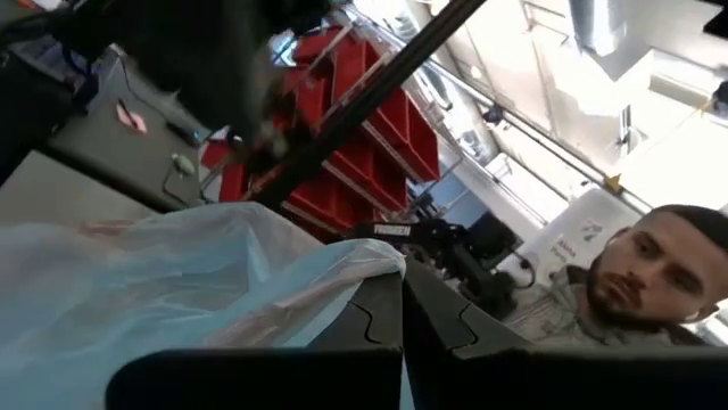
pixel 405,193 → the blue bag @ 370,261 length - 275.5 cm
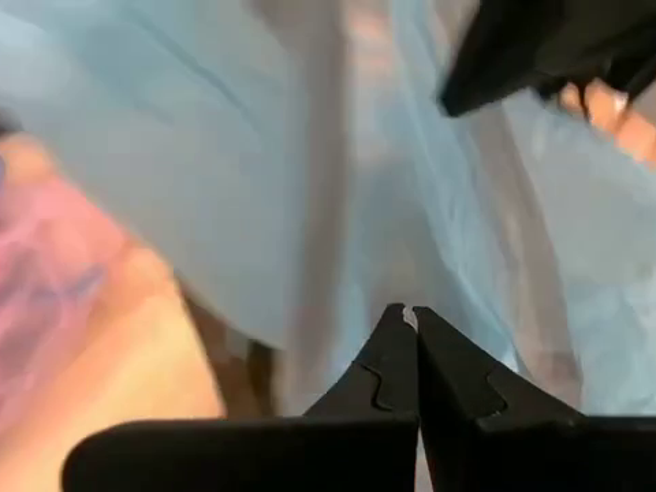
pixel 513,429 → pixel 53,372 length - 44.0 cm
